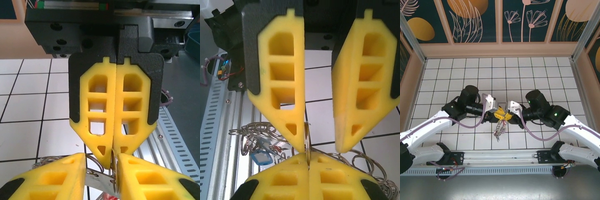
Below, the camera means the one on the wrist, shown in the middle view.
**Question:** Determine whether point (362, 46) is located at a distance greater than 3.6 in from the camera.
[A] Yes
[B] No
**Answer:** B

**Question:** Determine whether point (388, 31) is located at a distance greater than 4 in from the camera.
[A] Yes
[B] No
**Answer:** B

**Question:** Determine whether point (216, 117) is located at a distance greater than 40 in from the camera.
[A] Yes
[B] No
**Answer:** B

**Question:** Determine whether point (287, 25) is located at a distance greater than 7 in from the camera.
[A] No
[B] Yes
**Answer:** A

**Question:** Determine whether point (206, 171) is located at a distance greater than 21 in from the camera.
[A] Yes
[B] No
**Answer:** B

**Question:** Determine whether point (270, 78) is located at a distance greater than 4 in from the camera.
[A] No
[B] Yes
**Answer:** A

